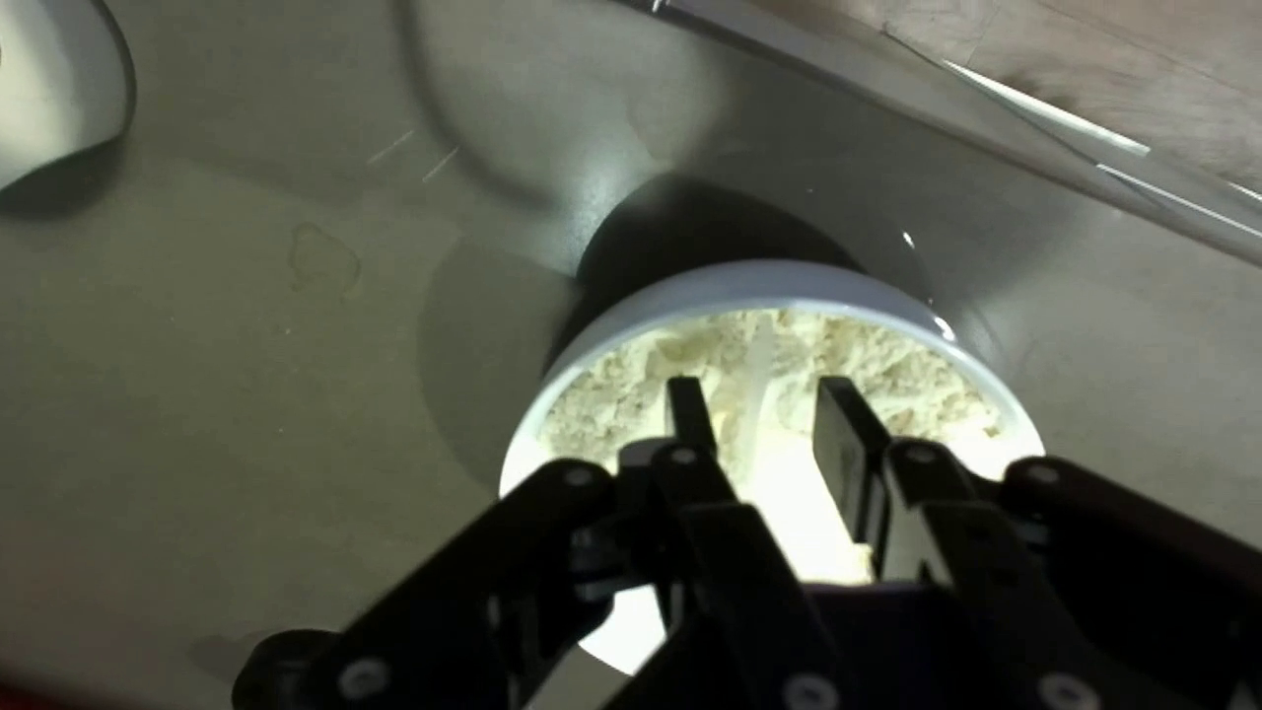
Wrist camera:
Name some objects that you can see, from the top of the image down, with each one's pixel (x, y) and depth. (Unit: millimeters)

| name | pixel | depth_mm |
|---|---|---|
| white plastic object | [65, 67] | 207 |
| pale yellow powder | [910, 387] | 195 |
| white bowl | [624, 642] | 249 |

